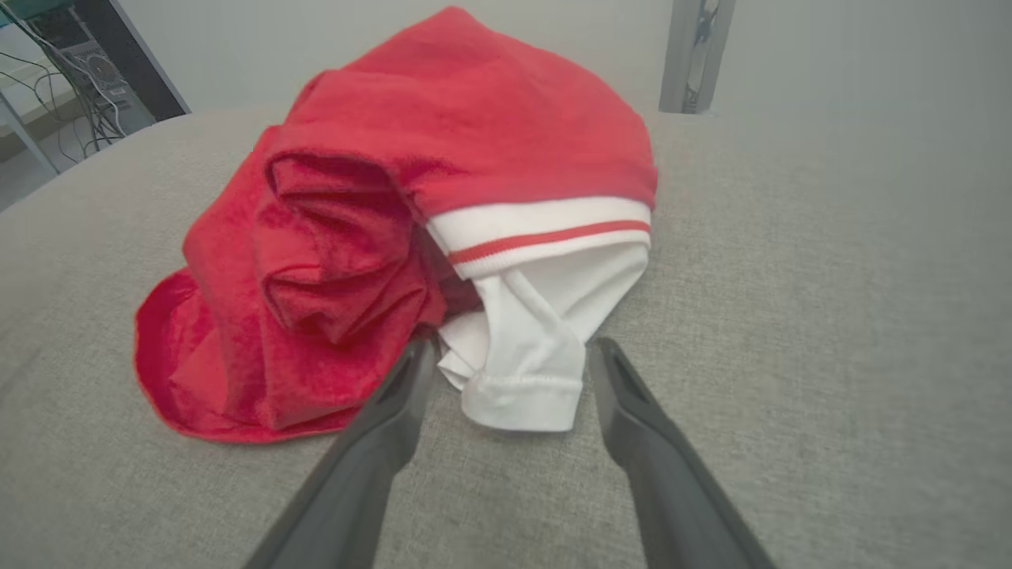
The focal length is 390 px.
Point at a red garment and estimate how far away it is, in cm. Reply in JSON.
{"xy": [462, 121], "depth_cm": 10.8}
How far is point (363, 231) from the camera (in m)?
0.11
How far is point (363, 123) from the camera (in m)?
0.10
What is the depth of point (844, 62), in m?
0.45
